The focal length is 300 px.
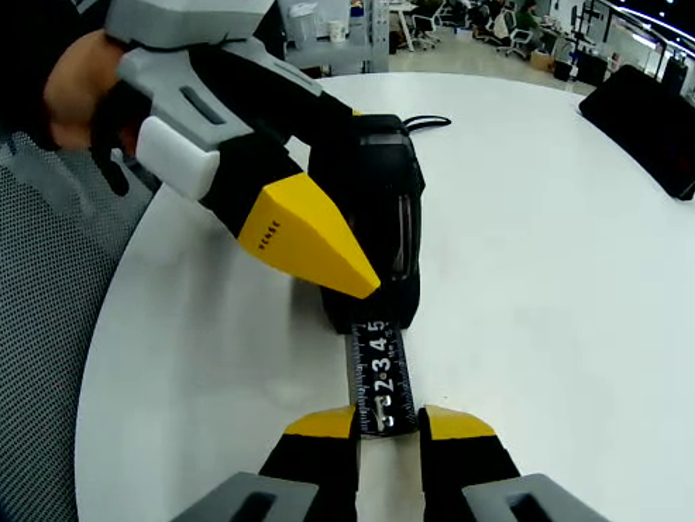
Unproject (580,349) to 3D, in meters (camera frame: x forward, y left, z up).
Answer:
(0.121, -0.125, -0.048)

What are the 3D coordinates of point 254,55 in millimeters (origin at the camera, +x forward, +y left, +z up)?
(131, 54, 112)

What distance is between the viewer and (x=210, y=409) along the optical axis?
0.127 m

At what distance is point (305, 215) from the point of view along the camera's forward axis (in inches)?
3.68

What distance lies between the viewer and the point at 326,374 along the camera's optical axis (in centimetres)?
13.5

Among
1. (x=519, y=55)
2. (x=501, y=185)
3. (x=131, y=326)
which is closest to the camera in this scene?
(x=131, y=326)

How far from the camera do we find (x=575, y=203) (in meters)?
0.191

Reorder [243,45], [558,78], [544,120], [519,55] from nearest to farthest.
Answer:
[243,45] → [544,120] → [558,78] → [519,55]

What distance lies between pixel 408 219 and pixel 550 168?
0.710 ft

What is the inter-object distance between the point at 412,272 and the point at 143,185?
29.6 centimetres

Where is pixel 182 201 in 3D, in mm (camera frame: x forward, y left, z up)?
(246, 155, 56)

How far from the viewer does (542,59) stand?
109.08 inches

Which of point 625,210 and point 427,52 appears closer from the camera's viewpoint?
point 625,210

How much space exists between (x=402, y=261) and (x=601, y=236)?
0.181m

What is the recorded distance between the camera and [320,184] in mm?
114

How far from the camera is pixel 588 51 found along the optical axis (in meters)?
2.500

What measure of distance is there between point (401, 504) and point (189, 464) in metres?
0.103

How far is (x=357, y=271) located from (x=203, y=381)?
0.107 m

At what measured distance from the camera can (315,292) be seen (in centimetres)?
16.6

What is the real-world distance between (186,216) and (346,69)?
110.7 centimetres

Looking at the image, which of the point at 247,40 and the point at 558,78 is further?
the point at 558,78

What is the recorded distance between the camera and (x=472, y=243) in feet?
0.576

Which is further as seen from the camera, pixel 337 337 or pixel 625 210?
pixel 625 210
